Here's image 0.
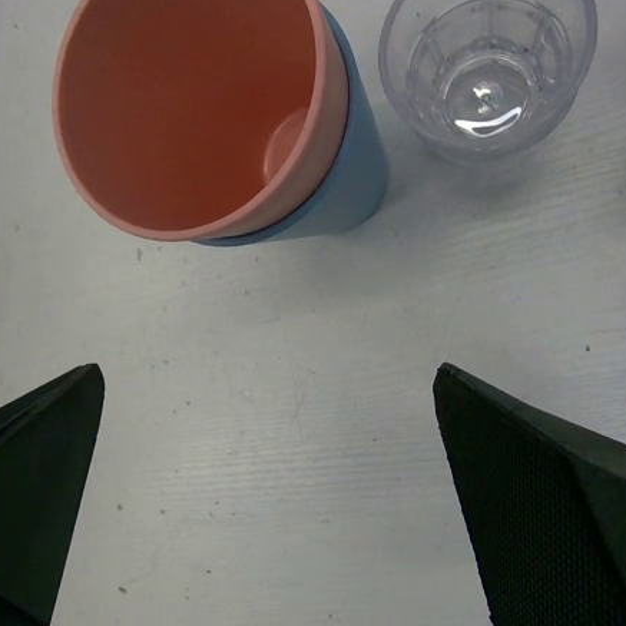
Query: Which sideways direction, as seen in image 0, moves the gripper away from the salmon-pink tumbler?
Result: Right.
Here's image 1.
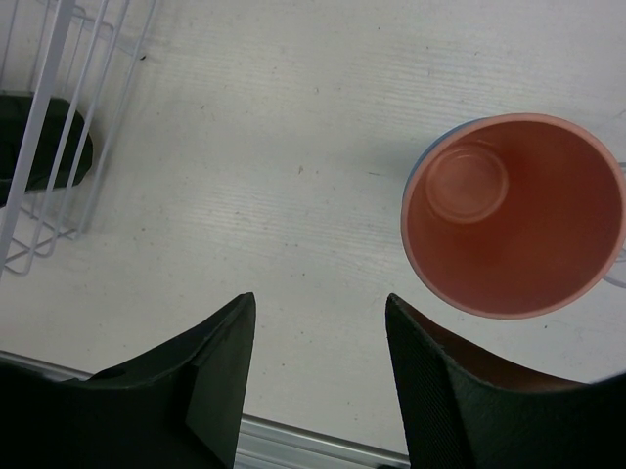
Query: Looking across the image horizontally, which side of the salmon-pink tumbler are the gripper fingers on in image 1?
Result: Left.
